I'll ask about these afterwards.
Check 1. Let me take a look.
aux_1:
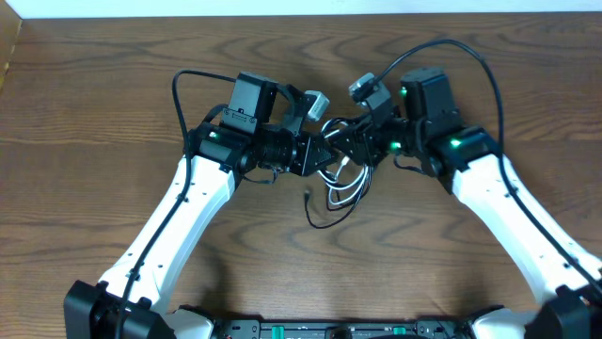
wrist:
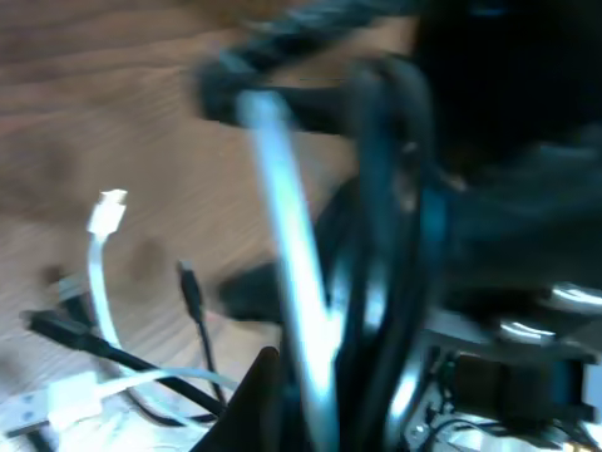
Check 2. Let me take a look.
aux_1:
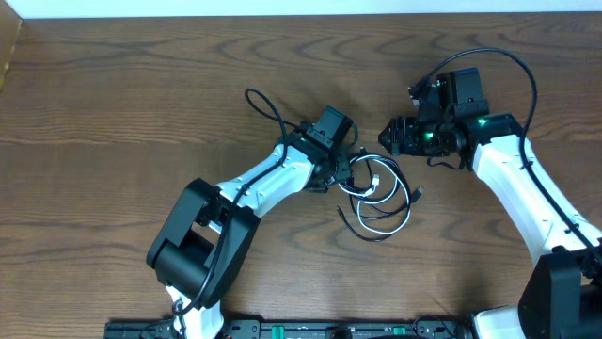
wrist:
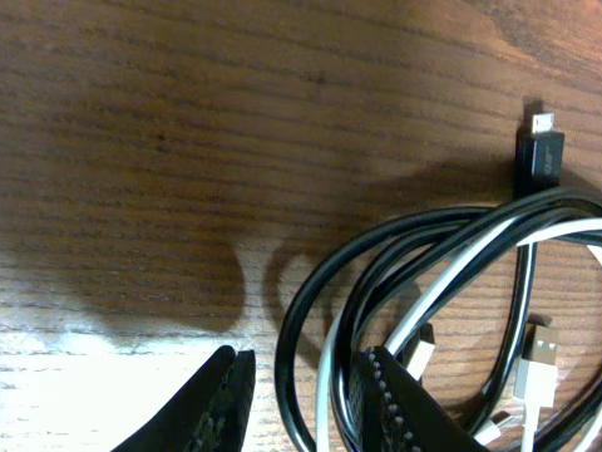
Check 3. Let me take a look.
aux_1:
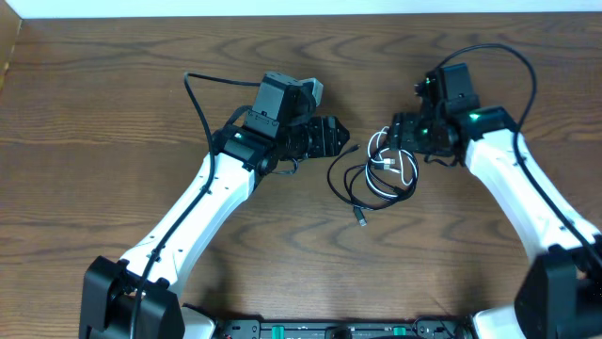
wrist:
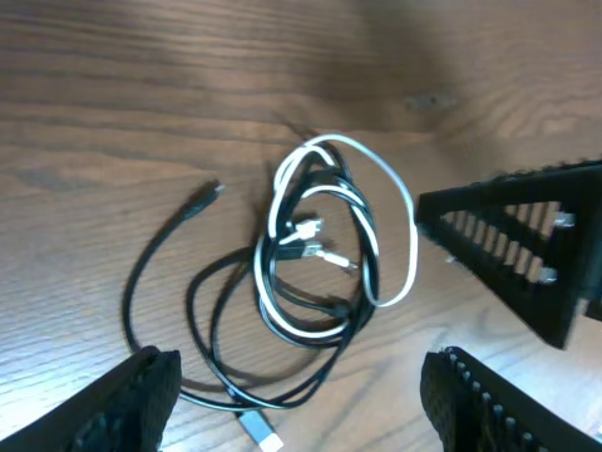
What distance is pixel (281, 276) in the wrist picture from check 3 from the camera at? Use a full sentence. Pixel (281, 276) in the wrist picture from check 3 lies at roughly 29.6 cm from the camera.
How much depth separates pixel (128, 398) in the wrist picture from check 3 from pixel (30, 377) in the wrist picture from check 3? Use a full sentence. Along the viewing axis, pixel (30, 377) in the wrist picture from check 3 lies beyond pixel (128, 398) in the wrist picture from check 3 by 13.1 cm.
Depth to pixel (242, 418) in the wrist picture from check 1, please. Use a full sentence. Pixel (242, 418) in the wrist picture from check 1 lies at roughly 6.3 cm from the camera.
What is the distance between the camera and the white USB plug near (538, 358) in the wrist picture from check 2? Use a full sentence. The camera is separated from the white USB plug near (538, 358) in the wrist picture from check 2 by 13.7 cm.
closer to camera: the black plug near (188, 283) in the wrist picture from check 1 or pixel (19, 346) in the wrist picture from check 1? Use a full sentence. Looking at the black plug near (188, 283) in the wrist picture from check 1 and pixel (19, 346) in the wrist picture from check 1, the camera sits closer to pixel (19, 346) in the wrist picture from check 1.
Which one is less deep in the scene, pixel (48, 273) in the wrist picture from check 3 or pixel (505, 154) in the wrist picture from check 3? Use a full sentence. Depth-wise, of pixel (48, 273) in the wrist picture from check 3 and pixel (505, 154) in the wrist picture from check 3, the nearer is pixel (48, 273) in the wrist picture from check 3.
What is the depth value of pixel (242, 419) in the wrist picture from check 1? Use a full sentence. The distance between the camera and pixel (242, 419) in the wrist picture from check 1 comes out to 6.2 cm.
